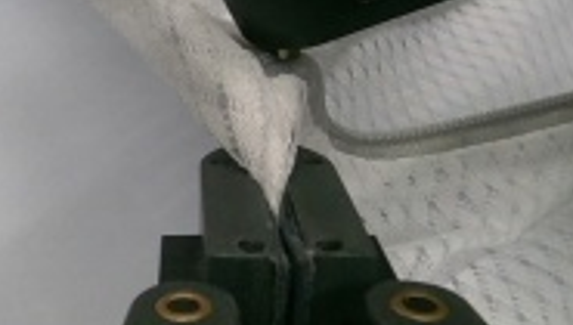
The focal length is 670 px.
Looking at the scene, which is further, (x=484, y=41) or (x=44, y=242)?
(x=484, y=41)

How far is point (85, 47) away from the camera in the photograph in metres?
0.169

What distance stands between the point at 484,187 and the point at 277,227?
0.069 metres

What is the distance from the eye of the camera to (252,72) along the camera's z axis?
101 mm

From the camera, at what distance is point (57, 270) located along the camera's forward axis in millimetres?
136

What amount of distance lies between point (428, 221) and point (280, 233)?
0.199 feet

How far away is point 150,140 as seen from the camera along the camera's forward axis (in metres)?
0.157

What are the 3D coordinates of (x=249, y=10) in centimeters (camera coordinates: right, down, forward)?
(-0.5, -2.0, 8.9)

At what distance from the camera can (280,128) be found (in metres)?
0.099

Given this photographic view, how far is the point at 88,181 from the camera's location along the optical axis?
14.9 centimetres

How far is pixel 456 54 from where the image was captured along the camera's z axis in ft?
0.569

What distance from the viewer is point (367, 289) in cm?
7.8

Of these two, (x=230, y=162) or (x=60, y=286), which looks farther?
(x=60, y=286)

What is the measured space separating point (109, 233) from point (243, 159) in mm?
57

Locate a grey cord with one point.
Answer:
[463,122]

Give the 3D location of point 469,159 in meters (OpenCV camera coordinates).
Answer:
(0.036, -0.001, 0.143)

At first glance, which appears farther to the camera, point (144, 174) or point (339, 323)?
point (144, 174)

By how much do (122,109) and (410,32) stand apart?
7.3 centimetres
